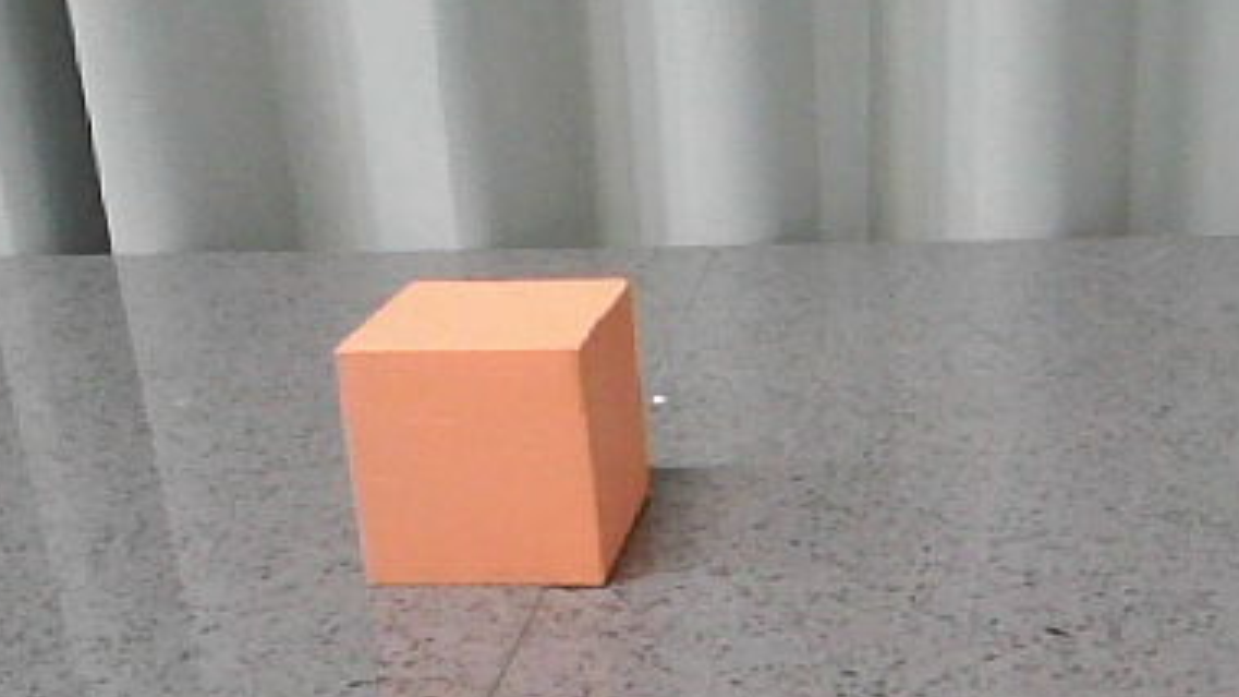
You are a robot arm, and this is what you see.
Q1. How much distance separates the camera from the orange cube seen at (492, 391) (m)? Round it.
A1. The orange cube seen at (492, 391) appears at a camera distance of 0.38 m.

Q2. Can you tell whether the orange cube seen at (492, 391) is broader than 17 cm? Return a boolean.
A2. false

